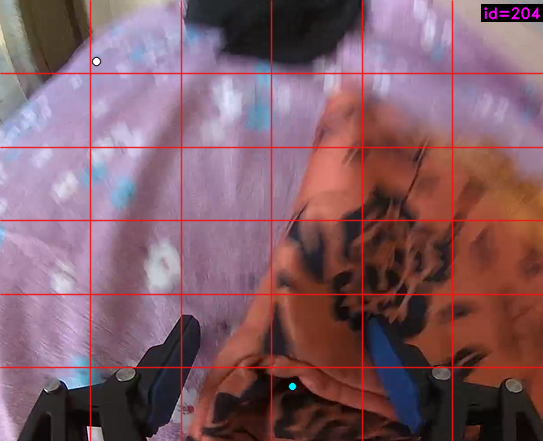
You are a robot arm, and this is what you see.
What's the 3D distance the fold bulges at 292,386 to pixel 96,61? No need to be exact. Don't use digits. Forty-nine centimetres
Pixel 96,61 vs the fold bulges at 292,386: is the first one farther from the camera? Yes
